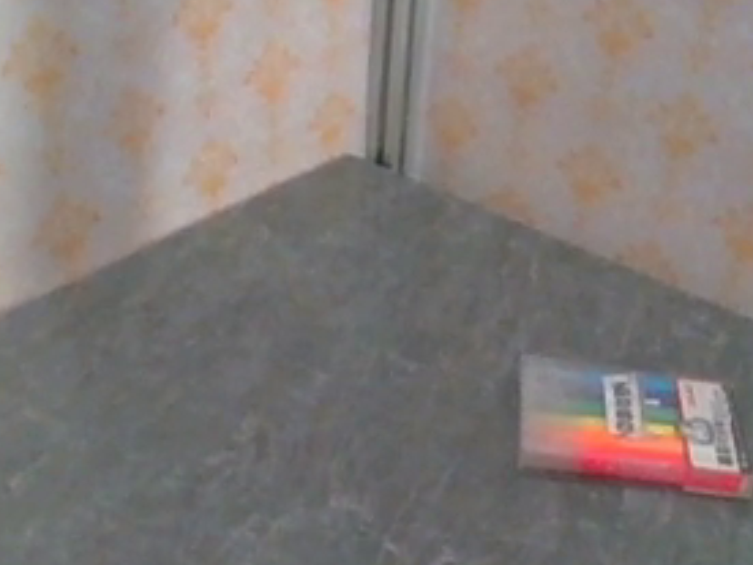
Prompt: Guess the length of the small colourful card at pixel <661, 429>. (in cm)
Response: 13.1

